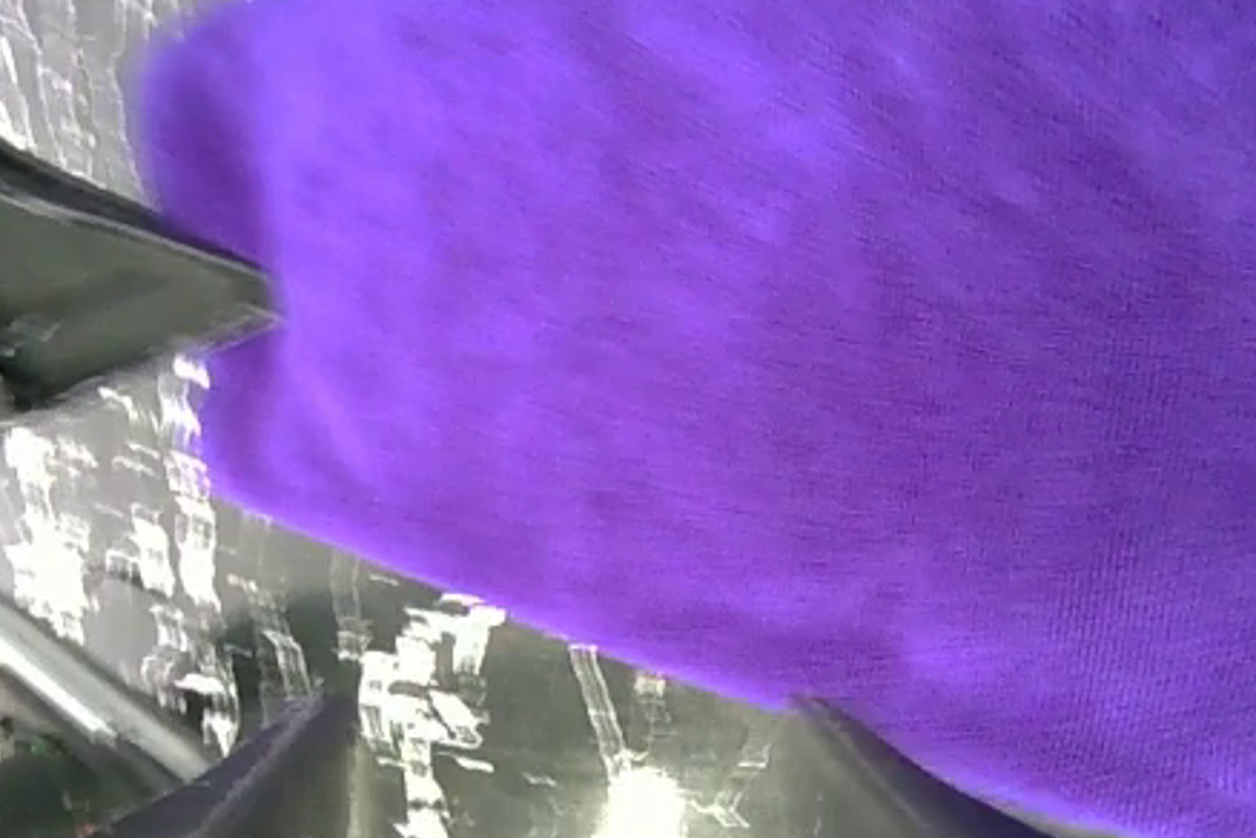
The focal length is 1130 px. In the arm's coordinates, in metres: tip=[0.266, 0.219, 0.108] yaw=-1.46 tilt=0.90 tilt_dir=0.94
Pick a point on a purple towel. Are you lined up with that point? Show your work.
Purple towel: at (893, 314)
Spot straight below the gripper: (905, 560)
Gap right in the image ≈ -0.006 m
Gap up in the image ≈ 0.046 m
Image right, in the arm's axes = (cos(yaw), sin(yaw)) = (cos(-1.46), sin(-1.46)) = (0.111, -0.994)
Image up, in the arm's axes = (-sin(yaw), cos(yaw)) = (0.994, 0.111)
Move = gap right × image right + gap up × image up = -0.006 × (0.111, -0.994) + 0.046 × (0.994, 0.111) = (0.045, 0.011) m
Goal = tip + move = (0.266, 0.219) + (0.045, 0.011) = (0.311, 0.230) m
Length of the move = √(0.045² + 0.011²) = 0.046 m
Lined up (within 0.02 m)? 0.046 ≥ 0.02, so no
